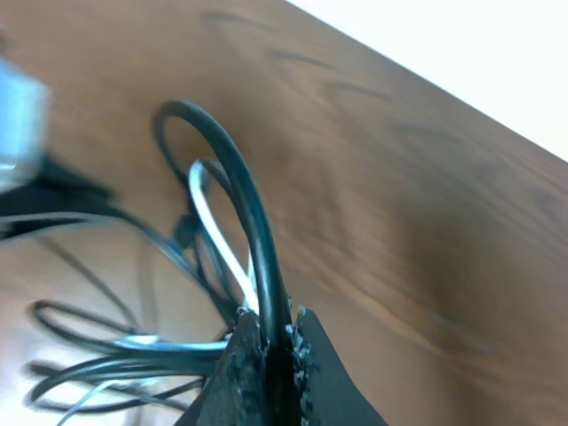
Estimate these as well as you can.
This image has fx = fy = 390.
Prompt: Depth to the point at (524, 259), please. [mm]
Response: 503 millimeters.

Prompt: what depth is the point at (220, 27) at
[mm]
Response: 550 millimeters.

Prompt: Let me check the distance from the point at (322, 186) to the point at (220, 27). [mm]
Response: 278 millimeters.

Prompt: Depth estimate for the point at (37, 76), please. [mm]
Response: 484 millimeters.

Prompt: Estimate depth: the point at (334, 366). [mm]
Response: 69 millimeters.

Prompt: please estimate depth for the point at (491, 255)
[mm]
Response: 499 millimeters.

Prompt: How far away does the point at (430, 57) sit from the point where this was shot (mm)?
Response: 537 millimeters.

